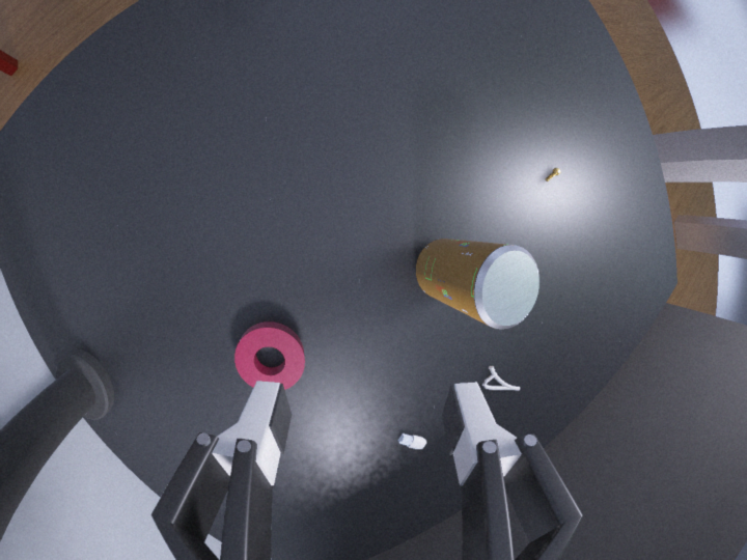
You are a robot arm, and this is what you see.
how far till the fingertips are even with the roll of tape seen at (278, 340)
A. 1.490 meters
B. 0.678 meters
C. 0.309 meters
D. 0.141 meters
D
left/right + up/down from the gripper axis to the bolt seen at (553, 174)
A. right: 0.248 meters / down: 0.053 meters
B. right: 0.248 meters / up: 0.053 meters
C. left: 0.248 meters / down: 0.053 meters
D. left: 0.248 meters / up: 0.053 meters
B
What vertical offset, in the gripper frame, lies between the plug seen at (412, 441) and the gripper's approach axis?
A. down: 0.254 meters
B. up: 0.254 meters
A
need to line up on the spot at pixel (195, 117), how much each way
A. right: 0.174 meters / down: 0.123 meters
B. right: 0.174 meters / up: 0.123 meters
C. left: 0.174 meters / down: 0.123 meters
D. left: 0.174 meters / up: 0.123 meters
D
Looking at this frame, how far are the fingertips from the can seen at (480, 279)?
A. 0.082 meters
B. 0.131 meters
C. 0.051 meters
B
